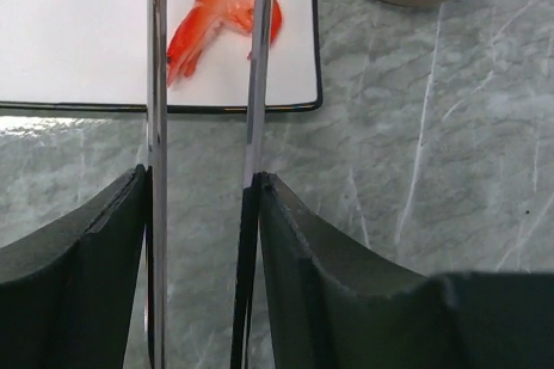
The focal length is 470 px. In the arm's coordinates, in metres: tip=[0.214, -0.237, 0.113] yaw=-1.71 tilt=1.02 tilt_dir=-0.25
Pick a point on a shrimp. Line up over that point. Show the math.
Shrimp: at (221, 14)
Spot straight below the gripper: (177, 184)
Error right in the image ≈ 0.017 m
Error up in the image ≈ 0.085 m
Image right, in the arm's axes = (cos(yaw), sin(yaw)) = (cos(-1.71), sin(-1.71)) = (-0.139, -0.990)
Image up, in the arm's axes = (-sin(yaw), cos(yaw)) = (0.990, -0.139)
Move = error right × image right + error up × image up = 0.017 × (-0.139, -0.990) + 0.085 × (0.990, -0.139) = (0.082, -0.029) m
Target = tip + move = (0.214, -0.237) + (0.082, -0.029) = (0.296, -0.266) m
Distance to move = √(0.082² + (-0.029)²) = 0.087 m
Already lined up (within 0.02 m)? 0.087 ≥ 0.02, so no
